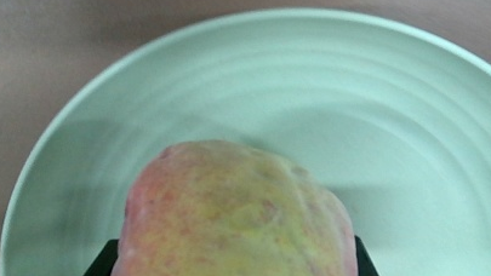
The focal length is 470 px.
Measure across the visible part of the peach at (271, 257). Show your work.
Actual size ≈ 6.0 cm
Opposite edges: (119, 257), (355, 257)
Size in pixels = 355 - 119 = 236 px
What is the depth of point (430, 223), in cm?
18.5
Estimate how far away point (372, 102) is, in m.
0.175
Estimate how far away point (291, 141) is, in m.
0.181
